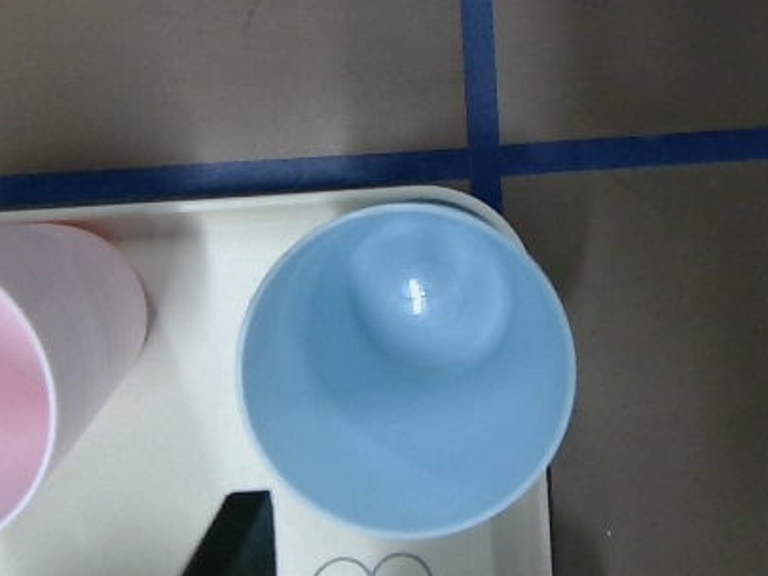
For the next grasp on the cup at (406,387), shift left or shift right?
Left
What distance along the pointing axis separates the jaws from the cup at (406,387) in centimetres? A rough figure will do.
~11cm
